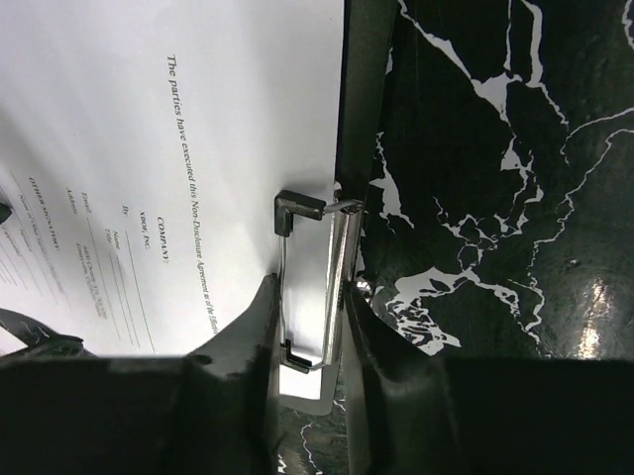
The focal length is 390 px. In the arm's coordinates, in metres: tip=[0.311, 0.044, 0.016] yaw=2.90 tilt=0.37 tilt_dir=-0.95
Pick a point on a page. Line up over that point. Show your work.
Page: at (159, 119)
Spot straight below the gripper: (318, 286)
Gap right in the image ≈ -0.054 m
Gap up in the image ≈ 0.062 m
Image right, in the arm's axes = (cos(yaw), sin(yaw)) = (cos(2.90), sin(2.90)) = (-0.971, 0.239)
Image up, in the arm's axes = (-sin(yaw), cos(yaw)) = (-0.239, -0.971)
Move = gap right · image right + gap up · image up = -0.054 · (-0.971, 0.239) + 0.062 · (-0.239, -0.971) = (0.038, -0.073) m
Target = tip + move = (0.311, 0.044) + (0.038, -0.073) = (0.349, -0.029) m
Distance to move = √(0.038² + (-0.073)²) = 0.082 m
Lined up before the move (within 0.02 m)? 0.082 ≥ 0.02, so no
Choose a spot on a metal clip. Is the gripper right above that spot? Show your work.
Metal clip: at (291, 203)
Spot straight below the gripper: (318, 286)
Gap right in the image ≈ -0.007 m
Gap up in the image ≈ 0.040 m
Image right, in the arm's axes = (cos(yaw), sin(yaw)) = (cos(2.90), sin(2.90)) = (-0.971, 0.239)
Image up, in the arm's axes = (-sin(yaw), cos(yaw)) = (-0.239, -0.971)
Move = gap right · image right + gap up · image up = -0.007 · (-0.971, 0.239) + 0.040 · (-0.239, -0.971) = (-0.003, -0.041) m
Target = tip + move = (0.311, 0.044) + (-0.003, -0.041) = (0.308, 0.003) m
Distance to move = √((-0.003)² + (-0.041)²) = 0.041 m
Lined up (within 0.02 m)? 0.041 ≥ 0.02, so no
